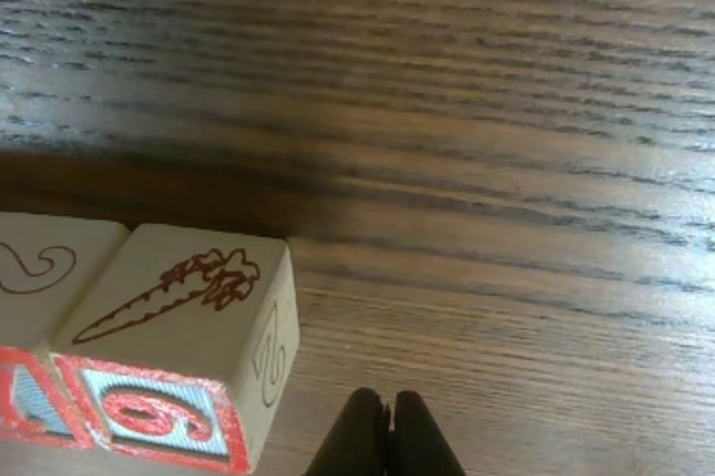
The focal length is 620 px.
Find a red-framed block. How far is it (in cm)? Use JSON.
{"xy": [158, 414], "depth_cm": 9.9}
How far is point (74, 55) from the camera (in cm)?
9.5
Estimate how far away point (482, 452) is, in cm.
14.3
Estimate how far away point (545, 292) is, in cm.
10.8
